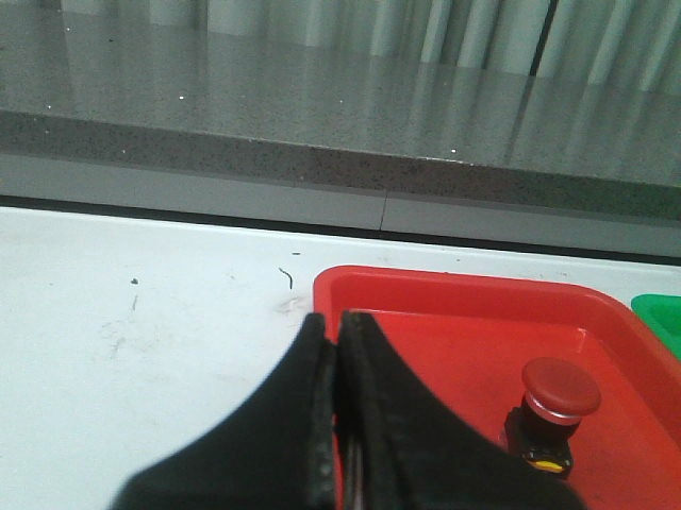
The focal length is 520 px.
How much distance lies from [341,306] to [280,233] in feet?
0.476

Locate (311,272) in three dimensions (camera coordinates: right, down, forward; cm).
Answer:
(-2.8, 3.8, 48.4)

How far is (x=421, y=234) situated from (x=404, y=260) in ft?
0.193

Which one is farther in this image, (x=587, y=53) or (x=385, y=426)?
(x=587, y=53)

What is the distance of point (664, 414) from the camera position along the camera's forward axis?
1.186ft

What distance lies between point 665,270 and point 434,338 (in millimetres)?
331

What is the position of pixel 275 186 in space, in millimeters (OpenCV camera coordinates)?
(-68, -46, 532)

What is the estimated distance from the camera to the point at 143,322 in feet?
1.278

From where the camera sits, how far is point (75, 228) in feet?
1.631

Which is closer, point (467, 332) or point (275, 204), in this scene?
point (467, 332)

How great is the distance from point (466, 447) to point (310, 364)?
3.5 cm

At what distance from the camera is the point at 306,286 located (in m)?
0.463

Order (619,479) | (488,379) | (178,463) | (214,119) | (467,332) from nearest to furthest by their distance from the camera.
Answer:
1. (178,463)
2. (619,479)
3. (488,379)
4. (467,332)
5. (214,119)

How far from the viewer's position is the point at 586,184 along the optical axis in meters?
0.541

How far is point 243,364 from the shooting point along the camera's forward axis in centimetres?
36.4

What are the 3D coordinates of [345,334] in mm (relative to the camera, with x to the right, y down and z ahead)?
(1, 22, 111)

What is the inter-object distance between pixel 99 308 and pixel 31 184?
0.204m

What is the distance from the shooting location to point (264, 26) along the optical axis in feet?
3.608

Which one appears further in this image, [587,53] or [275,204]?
[587,53]

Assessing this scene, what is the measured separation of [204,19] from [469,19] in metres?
0.559

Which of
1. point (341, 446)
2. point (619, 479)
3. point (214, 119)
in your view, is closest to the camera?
point (341, 446)

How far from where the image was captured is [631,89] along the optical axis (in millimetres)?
1200

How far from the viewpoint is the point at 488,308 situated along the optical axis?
1.463 feet
